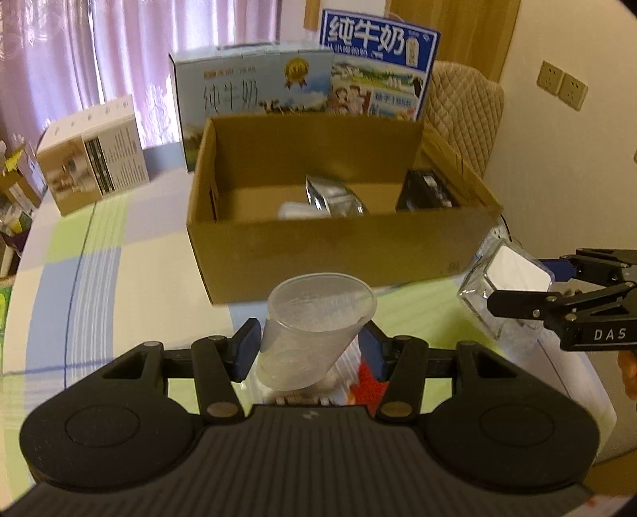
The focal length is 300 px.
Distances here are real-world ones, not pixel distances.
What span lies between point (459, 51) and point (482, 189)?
1.892 ft

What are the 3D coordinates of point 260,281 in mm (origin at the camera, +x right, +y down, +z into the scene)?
(-50, 28, 293)

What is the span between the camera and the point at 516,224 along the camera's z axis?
2.671ft

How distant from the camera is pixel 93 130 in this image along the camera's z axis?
324mm

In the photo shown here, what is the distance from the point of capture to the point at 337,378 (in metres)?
0.256

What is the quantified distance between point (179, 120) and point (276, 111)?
0.543ft

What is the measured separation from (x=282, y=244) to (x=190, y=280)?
0.485 feet

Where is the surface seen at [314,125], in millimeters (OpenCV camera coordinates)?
(5, -179, 389)

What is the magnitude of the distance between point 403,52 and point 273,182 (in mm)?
349

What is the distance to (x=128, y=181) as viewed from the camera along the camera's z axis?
0.420m

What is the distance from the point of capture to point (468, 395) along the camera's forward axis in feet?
0.196

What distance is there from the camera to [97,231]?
36.7 centimetres

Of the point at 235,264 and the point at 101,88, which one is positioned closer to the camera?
the point at 235,264

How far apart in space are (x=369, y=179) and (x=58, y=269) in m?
0.512

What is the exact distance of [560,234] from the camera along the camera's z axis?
659mm

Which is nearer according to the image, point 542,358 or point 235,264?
point 235,264

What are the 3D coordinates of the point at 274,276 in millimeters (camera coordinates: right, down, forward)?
(-36, 23, 291)

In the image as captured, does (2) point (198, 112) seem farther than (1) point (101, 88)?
No

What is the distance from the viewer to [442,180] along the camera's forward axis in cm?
38.8

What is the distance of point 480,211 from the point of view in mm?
275

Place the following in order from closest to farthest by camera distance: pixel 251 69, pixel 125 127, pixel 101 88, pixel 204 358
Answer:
pixel 204 358 < pixel 125 127 < pixel 251 69 < pixel 101 88

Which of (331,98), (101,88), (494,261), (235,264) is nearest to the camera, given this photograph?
(494,261)

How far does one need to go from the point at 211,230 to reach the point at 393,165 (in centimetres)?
34.6
